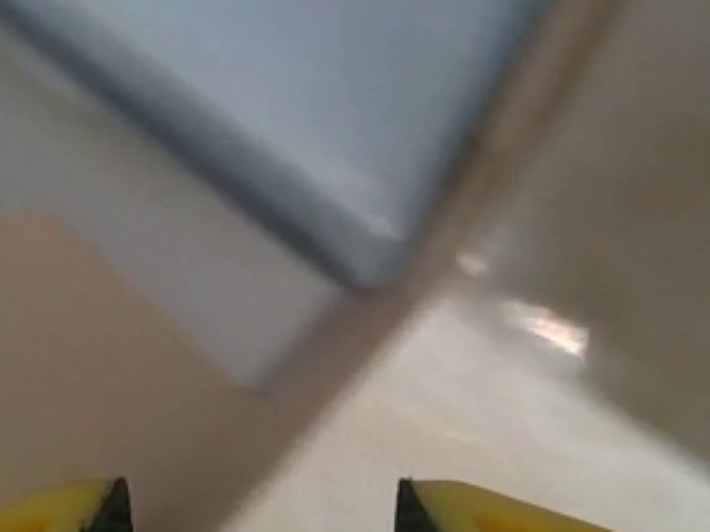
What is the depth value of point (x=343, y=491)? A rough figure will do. Maybe 5 inches.
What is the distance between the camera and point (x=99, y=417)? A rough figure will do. Around 4 inches.
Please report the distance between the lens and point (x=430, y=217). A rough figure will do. Its depth is about 4 inches.
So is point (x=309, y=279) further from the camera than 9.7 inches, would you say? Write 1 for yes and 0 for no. 0
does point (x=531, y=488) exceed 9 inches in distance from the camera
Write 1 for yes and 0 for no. 0
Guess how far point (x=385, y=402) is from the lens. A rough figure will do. Close to 5 inches.
